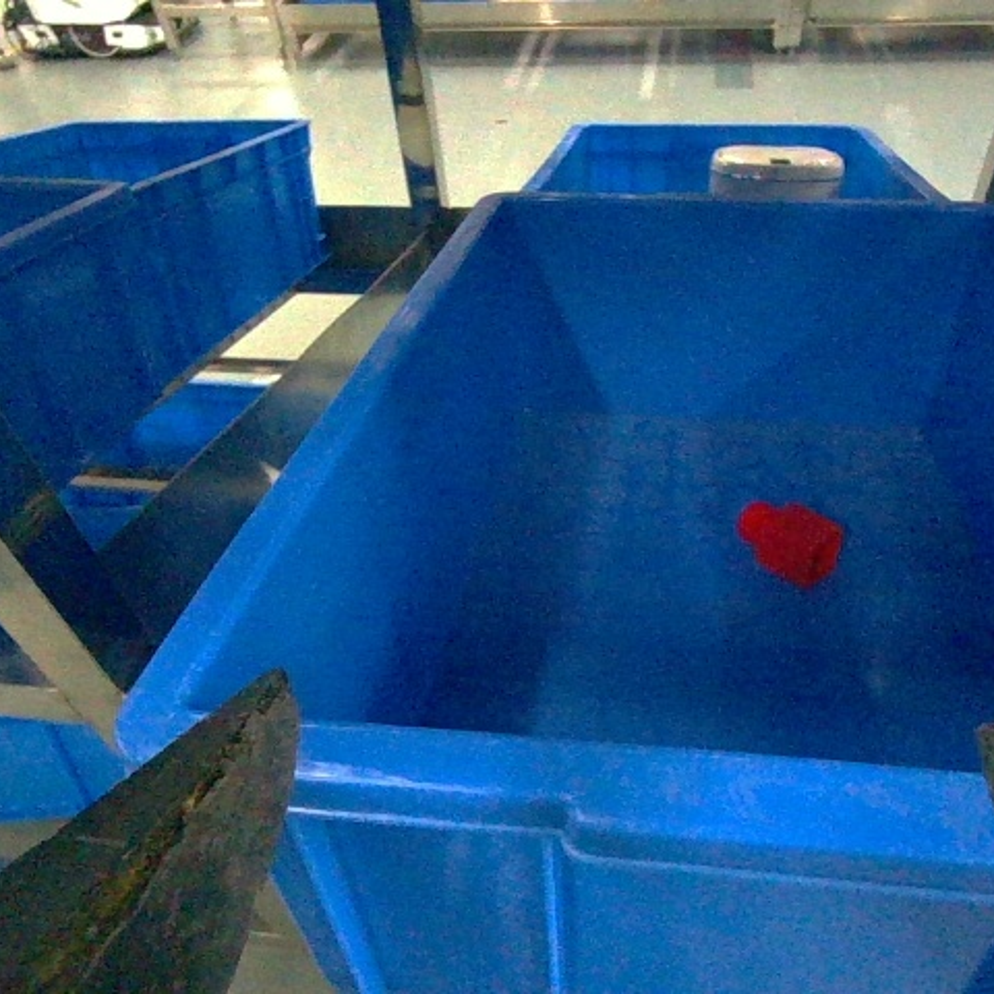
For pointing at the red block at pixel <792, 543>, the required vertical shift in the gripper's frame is down.
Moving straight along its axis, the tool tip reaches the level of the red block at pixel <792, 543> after 33 cm.
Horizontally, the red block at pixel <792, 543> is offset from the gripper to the right.
